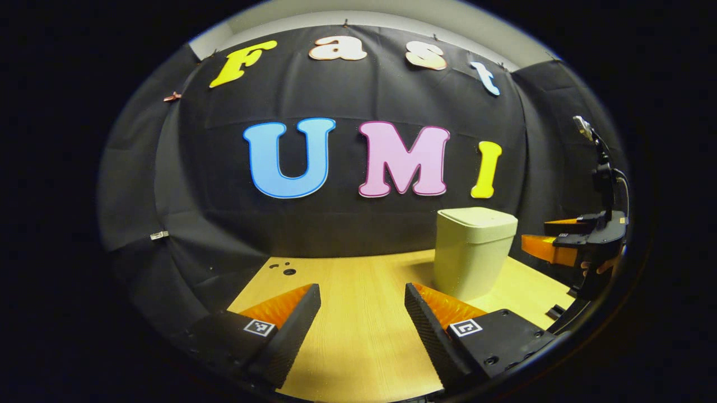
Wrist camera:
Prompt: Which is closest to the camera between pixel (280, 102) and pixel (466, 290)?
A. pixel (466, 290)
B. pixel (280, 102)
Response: A

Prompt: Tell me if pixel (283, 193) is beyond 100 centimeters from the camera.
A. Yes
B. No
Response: B

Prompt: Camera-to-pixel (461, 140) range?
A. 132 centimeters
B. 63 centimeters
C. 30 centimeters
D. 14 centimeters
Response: B

